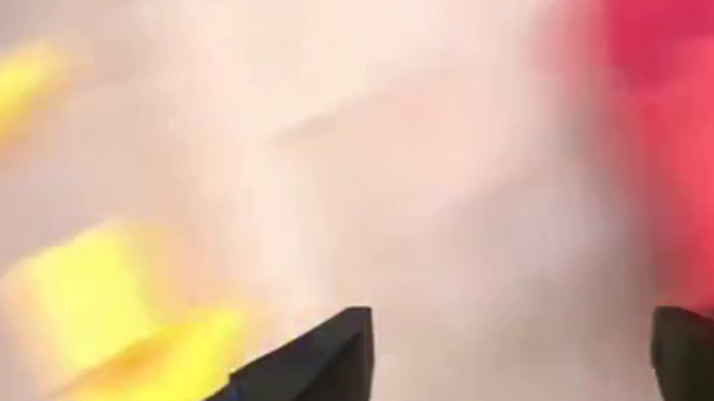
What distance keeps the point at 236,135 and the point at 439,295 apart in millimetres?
125

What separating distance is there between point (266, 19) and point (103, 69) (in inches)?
3.70

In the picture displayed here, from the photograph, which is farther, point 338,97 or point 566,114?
point 338,97

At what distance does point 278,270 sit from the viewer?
0.292 m

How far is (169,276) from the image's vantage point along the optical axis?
12.33 inches

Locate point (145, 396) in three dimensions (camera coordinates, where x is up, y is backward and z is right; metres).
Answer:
(-0.088, -0.292, -0.094)

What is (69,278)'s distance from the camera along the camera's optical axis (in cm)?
30.3

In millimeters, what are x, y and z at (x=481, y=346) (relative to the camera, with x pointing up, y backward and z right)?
(-61, -252, 52)

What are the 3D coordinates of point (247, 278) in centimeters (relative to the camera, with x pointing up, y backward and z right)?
(-3.6, -29.7, -4.9)

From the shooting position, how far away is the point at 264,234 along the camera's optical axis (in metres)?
0.296

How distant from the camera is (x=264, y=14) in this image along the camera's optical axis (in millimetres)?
310

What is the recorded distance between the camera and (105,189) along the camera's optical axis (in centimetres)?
33.3

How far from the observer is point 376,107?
0.282 m

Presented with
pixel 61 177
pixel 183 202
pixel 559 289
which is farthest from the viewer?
pixel 61 177

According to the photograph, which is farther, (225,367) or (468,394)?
(225,367)

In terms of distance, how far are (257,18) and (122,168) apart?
0.101 meters

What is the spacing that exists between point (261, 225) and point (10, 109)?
0.162 meters

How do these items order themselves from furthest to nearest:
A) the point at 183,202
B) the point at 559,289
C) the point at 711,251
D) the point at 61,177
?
the point at 61,177 > the point at 183,202 > the point at 559,289 > the point at 711,251

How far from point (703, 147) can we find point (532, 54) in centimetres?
8.1

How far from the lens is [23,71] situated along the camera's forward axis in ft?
1.188

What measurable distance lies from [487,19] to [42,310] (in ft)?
0.785

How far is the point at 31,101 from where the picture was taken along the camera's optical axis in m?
0.358

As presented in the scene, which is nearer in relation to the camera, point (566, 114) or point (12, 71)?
point (566, 114)
